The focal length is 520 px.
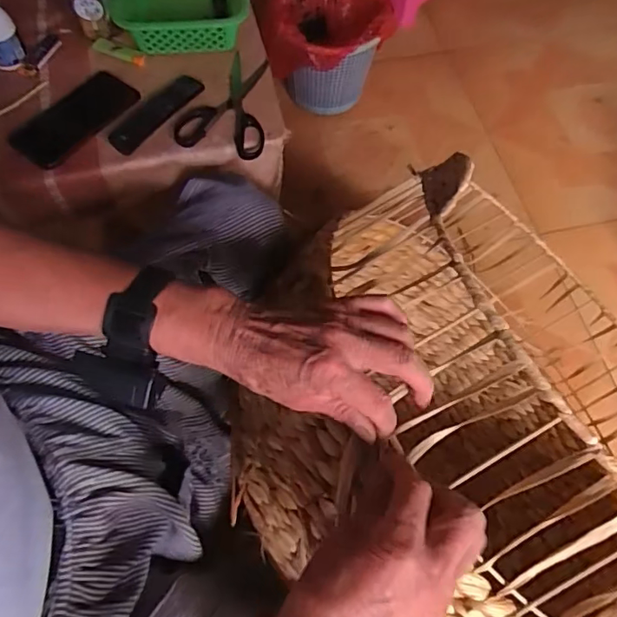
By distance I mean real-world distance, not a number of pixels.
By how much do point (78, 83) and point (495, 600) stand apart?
0.750 meters

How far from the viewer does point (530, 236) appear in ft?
2.458

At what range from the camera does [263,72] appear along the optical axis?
2.296 ft

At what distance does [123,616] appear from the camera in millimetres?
416

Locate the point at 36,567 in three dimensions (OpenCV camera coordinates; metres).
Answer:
(-0.179, 0.169, 0.347)

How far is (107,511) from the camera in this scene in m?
0.419

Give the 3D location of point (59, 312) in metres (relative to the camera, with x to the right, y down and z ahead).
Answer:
(-0.186, 0.003, 0.383)

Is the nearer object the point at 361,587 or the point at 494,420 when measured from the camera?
the point at 361,587

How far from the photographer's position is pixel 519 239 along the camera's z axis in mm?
755

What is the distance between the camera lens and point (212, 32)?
67.4 centimetres

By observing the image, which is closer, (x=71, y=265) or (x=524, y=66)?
(x=71, y=265)

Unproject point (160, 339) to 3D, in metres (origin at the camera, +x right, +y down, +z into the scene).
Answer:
(-0.112, 0.023, 0.392)

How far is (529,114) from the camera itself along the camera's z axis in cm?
125.4

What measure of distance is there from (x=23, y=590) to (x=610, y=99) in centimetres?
149.5

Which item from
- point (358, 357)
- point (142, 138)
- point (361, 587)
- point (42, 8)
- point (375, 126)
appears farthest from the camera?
point (375, 126)

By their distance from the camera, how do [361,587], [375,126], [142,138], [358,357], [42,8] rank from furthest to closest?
[375,126], [42,8], [142,138], [358,357], [361,587]

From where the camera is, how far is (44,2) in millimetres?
740

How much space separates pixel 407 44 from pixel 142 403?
3.988 feet

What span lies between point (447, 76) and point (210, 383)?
1088 mm

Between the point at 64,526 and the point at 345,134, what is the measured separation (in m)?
1.065

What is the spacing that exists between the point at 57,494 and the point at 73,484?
13 mm

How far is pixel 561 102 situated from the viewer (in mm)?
1259

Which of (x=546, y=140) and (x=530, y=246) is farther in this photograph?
(x=546, y=140)
